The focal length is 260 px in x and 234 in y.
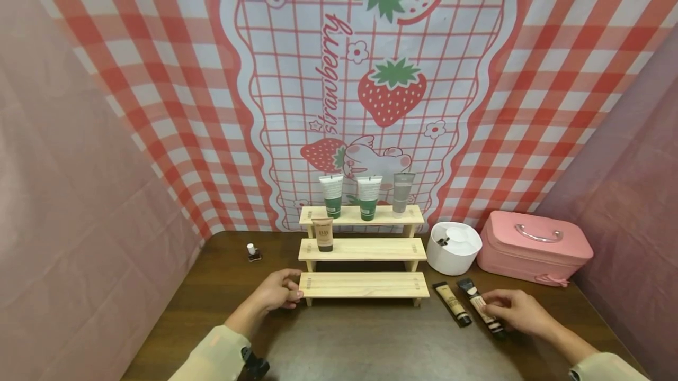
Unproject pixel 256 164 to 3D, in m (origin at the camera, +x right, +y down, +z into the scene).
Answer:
(-0.194, -0.067, 0.605)

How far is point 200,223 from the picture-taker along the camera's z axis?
72.0 centimetres

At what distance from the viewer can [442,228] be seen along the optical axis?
2.150 feet

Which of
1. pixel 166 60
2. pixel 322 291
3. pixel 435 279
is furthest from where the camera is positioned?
pixel 435 279

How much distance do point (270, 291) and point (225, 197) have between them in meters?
0.329

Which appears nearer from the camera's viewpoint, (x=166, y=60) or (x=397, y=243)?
(x=166, y=60)

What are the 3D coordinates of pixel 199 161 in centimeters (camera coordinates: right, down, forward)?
(-33.5, -7.7, 61.3)

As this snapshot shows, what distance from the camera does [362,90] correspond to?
457 millimetres

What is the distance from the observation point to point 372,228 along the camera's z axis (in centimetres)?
78.6

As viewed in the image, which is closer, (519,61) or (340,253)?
(519,61)

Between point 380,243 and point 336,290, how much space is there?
0.521 feet

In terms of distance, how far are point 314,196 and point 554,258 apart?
0.585 m

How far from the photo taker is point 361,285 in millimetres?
590

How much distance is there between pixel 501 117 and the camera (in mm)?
543

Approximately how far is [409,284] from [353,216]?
216mm

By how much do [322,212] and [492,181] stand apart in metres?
0.443

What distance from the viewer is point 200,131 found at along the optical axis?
549mm

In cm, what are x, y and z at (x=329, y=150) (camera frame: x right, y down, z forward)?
(-2.1, -9.8, 56.1)

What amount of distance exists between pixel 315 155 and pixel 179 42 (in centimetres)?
31.6

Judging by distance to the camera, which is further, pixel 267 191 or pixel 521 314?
pixel 267 191

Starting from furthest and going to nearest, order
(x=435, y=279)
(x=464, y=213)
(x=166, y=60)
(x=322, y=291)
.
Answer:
(x=464, y=213)
(x=435, y=279)
(x=322, y=291)
(x=166, y=60)

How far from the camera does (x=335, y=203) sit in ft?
1.933

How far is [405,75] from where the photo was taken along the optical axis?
441 millimetres
